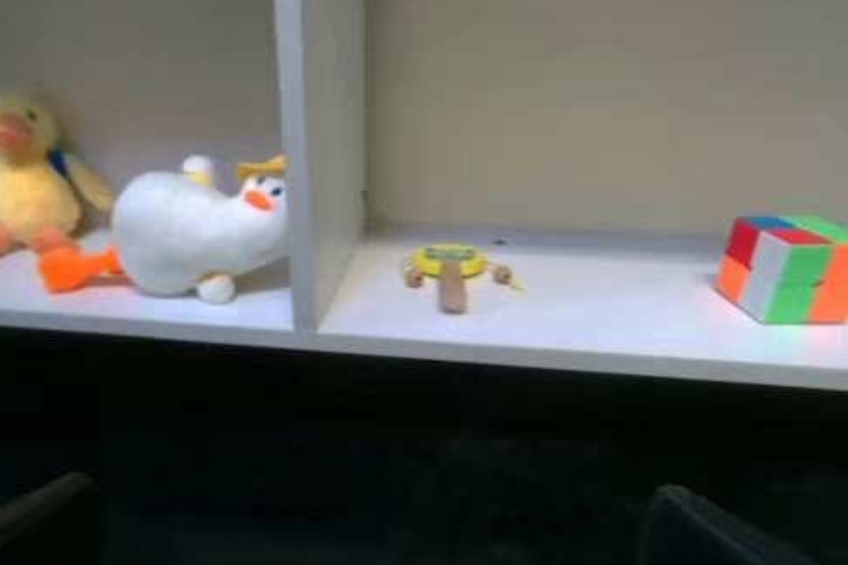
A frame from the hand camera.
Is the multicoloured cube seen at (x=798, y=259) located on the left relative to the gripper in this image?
Nope.
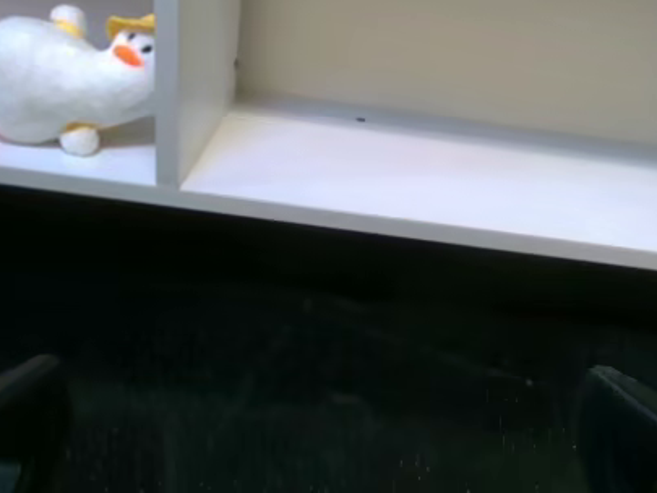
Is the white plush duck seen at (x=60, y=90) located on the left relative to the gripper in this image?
Yep.
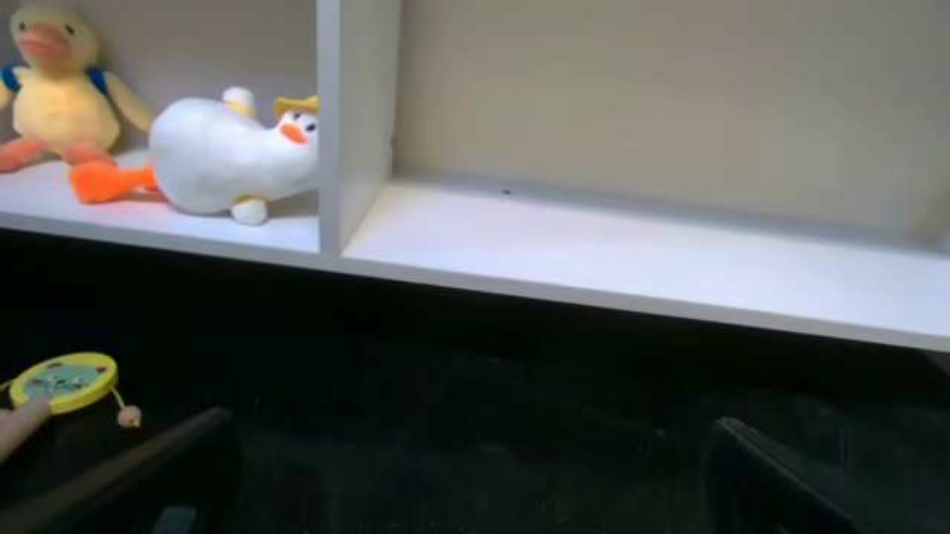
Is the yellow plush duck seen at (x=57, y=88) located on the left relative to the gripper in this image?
Yep.
